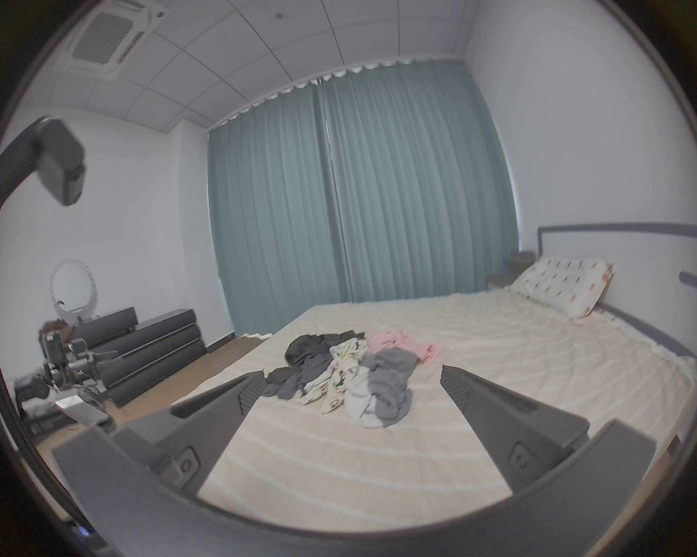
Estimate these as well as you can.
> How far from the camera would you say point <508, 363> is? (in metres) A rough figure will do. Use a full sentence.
Point <508, 363> has a depth from the camera of 0.48 m.
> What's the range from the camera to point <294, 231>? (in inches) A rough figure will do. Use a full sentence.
Point <294, 231> is at a depth of 71 in.
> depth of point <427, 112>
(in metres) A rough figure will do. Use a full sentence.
The camera sees point <427, 112> at a depth of 1.32 m.
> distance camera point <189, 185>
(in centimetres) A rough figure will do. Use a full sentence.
From where the picture was taken, point <189, 185> is about 167 cm away.
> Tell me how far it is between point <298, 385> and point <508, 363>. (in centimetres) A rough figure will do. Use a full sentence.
A straight line from point <298, 385> to point <508, 363> would be 72 cm long.
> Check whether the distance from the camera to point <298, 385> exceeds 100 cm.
no
